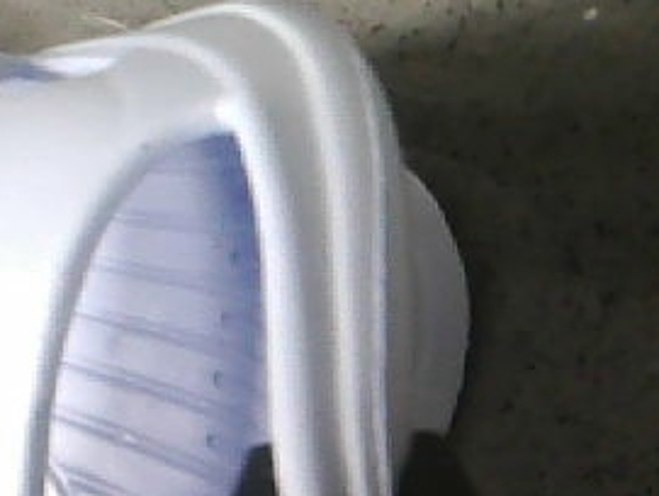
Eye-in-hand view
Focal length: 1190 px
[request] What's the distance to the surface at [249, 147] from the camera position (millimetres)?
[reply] around 111 mm
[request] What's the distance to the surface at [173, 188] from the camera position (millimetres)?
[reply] around 172 mm
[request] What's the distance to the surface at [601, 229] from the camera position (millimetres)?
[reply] around 201 mm
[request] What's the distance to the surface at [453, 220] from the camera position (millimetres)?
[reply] around 233 mm
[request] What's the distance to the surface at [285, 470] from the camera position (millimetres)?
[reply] around 99 mm
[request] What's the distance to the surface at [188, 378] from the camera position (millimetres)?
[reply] around 172 mm
